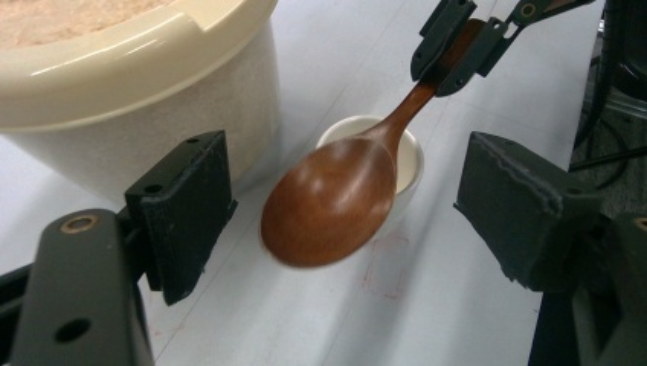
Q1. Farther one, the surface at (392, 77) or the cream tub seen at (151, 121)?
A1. The surface at (392, 77)

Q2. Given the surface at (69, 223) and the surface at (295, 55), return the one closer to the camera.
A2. The surface at (69, 223)

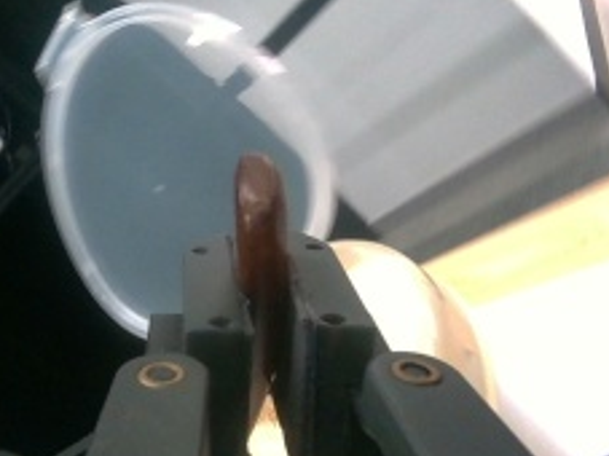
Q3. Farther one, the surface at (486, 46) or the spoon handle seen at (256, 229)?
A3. The surface at (486, 46)

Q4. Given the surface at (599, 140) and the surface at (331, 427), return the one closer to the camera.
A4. The surface at (331, 427)

